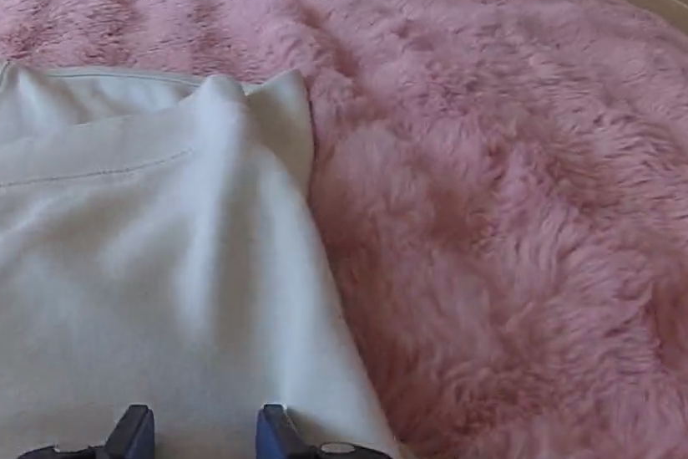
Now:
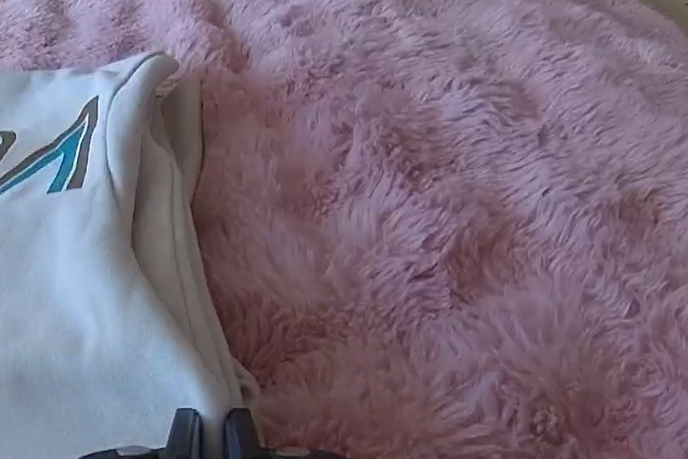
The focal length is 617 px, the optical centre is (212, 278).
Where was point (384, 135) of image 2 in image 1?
[547, 163]
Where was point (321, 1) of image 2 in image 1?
[436, 18]
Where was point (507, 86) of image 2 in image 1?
[658, 128]
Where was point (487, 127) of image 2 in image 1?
[648, 168]
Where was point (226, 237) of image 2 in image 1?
[375, 263]
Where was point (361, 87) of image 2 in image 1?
[507, 108]
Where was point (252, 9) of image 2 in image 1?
[355, 19]
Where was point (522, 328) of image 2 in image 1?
out of view
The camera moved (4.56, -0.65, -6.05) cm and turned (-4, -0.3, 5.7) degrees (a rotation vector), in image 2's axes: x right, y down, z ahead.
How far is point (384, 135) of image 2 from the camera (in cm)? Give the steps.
Same point in image 1: (547, 163)
Lens distortion: too large to triangulate
Estimated depth ≈ 26.8 cm
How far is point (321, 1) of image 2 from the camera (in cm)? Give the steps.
Same point in image 1: (436, 18)
Lens distortion: too large to triangulate
Estimated depth ≈ 38.2 cm
